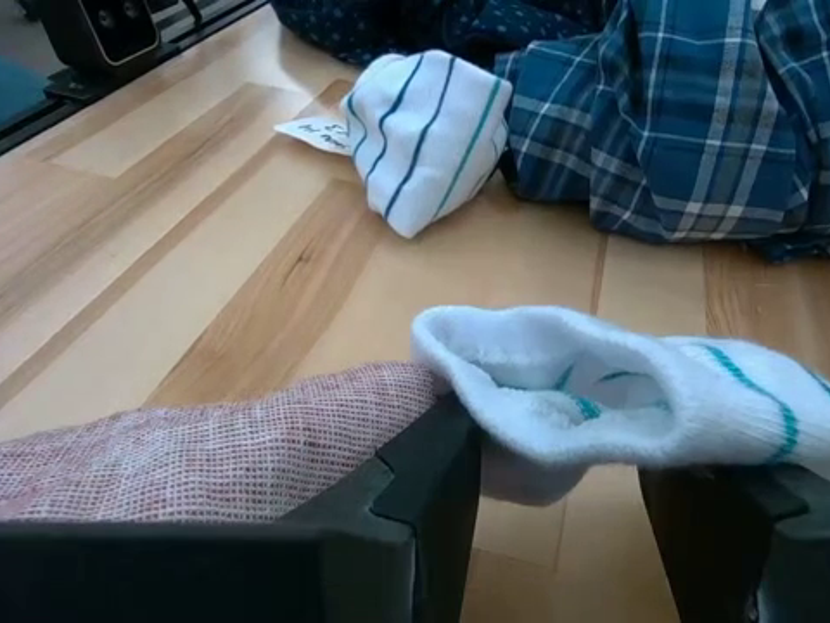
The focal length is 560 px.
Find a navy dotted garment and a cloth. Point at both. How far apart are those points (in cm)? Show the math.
Navy dotted garment: pixel (363, 28), depth ~ 35.1 cm
Cloth: pixel (426, 102), depth ~ 23.7 cm
Gap in the image plane ~ 10.5 cm
Depth gap = 35.1 - 23.7 = 11.4 cm
Straight-line distance = sqrt(gap in the image plane**2 + depth gap**2) = sqrt(10.5**2 + 11.4**2) = 15.5 cm
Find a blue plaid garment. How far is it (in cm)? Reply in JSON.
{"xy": [810, 127], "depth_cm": 21.5}
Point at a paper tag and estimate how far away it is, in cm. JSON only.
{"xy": [317, 130], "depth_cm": 29.1}
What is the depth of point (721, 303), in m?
0.234
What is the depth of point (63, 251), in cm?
21.7
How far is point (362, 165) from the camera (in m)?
0.252
